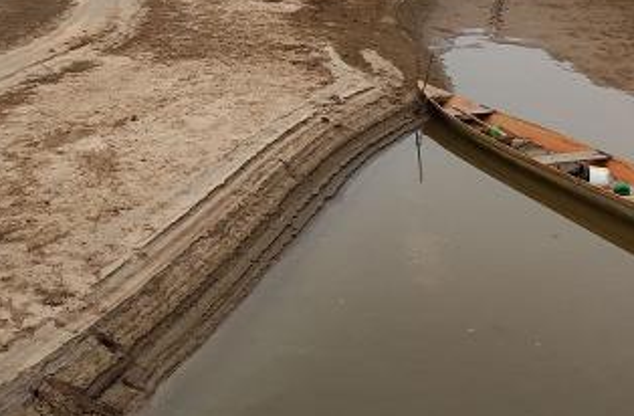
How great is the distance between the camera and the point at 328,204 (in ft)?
44.5

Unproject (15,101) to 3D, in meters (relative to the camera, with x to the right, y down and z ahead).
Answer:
(-5.03, -1.76, 14.85)

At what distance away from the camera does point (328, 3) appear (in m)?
21.9

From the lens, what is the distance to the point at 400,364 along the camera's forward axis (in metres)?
10.0

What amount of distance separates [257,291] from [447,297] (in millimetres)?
2231

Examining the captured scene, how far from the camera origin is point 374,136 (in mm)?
15580

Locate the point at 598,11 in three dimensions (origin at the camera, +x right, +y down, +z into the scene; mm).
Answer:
(6585, -4720, 23074)

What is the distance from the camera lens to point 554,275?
480 inches

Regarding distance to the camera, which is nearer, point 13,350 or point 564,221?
point 13,350

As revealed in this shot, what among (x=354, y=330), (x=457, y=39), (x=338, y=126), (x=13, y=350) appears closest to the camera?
(x=13, y=350)

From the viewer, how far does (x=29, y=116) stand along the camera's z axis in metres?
14.3

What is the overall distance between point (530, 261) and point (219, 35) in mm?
8932

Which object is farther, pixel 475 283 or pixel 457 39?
pixel 457 39

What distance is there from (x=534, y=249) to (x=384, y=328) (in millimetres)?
3110

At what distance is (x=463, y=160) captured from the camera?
51.0 ft

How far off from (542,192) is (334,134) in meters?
3.20

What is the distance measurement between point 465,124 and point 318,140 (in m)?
2.65

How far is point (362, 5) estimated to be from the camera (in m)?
21.9

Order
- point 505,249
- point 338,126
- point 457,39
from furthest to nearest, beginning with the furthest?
point 457,39 → point 338,126 → point 505,249

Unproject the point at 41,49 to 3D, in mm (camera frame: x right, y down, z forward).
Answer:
(-5445, -3139, 17623)

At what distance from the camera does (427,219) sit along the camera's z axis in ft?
44.2

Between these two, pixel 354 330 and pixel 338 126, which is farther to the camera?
pixel 338 126

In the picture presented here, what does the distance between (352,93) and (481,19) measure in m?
7.76
